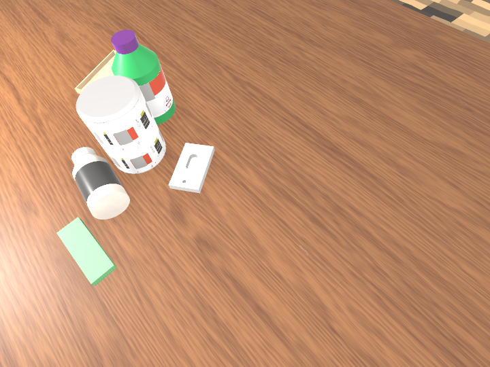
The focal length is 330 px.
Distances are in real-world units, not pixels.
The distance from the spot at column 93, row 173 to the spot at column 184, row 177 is 10.9 cm.
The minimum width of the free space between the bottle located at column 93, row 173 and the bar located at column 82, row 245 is 1.8 cm.
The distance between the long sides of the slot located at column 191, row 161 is 1.2 cm.
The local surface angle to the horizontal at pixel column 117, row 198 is 90 degrees.
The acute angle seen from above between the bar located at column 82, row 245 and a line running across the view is 47 degrees.
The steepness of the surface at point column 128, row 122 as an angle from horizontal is 90 degrees.
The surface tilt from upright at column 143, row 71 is 35 degrees.
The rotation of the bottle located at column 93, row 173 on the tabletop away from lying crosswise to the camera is 55 degrees.
